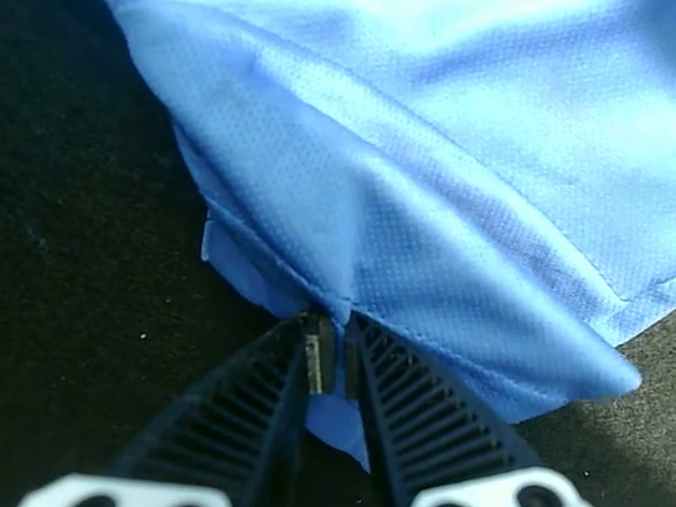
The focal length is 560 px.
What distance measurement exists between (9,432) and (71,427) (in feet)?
0.066

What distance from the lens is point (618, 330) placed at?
0.158 m

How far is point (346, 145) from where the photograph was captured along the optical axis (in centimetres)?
12.9

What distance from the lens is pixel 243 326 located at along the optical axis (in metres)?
0.171

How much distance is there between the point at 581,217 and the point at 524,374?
45mm

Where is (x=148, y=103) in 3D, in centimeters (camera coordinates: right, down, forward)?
(-5.0, -4.0, 15.0)

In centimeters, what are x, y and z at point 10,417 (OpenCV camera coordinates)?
(-10.3, 5.1, 18.3)

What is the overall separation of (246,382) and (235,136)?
0.054m

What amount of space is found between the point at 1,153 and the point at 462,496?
144 millimetres

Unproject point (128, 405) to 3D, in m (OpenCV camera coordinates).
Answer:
(-0.066, 0.048, 0.181)

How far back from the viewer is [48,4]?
14.1 centimetres

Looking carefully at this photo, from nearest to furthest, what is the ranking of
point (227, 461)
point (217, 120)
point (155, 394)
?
point (227, 461)
point (217, 120)
point (155, 394)

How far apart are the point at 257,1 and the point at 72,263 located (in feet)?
0.295

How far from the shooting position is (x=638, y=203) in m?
0.150

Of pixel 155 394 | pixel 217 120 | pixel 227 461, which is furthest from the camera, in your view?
pixel 155 394

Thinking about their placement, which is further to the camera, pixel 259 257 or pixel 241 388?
pixel 259 257

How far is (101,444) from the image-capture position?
0.187 meters

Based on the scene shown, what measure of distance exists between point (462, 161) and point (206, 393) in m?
0.084

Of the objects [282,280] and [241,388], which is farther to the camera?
[282,280]

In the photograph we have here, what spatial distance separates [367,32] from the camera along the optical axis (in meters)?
0.137

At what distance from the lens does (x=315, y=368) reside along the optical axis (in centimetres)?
12.4

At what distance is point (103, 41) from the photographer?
0.145 metres

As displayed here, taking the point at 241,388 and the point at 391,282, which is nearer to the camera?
the point at 241,388
